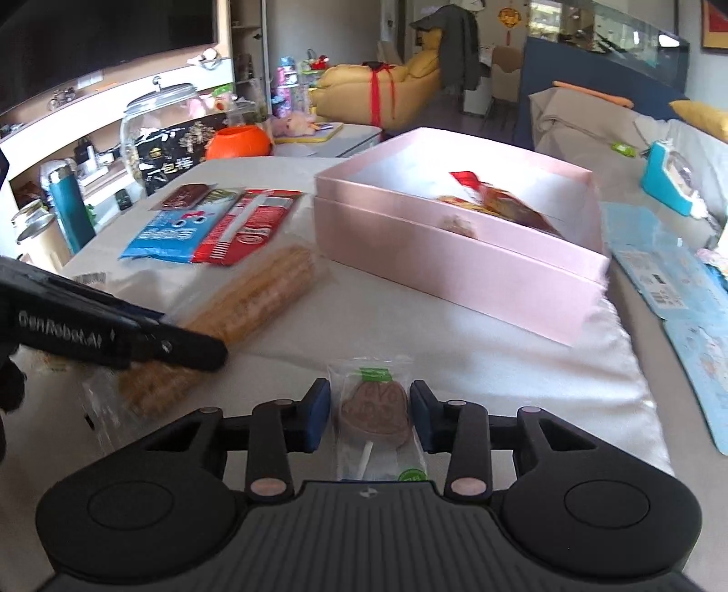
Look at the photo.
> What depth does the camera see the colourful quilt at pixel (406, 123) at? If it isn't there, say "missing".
missing
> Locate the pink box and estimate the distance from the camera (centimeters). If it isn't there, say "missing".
(455, 269), 20.1 cm
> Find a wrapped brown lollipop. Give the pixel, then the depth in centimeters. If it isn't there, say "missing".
(376, 405), 12.7 cm
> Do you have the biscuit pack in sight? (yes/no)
Yes.
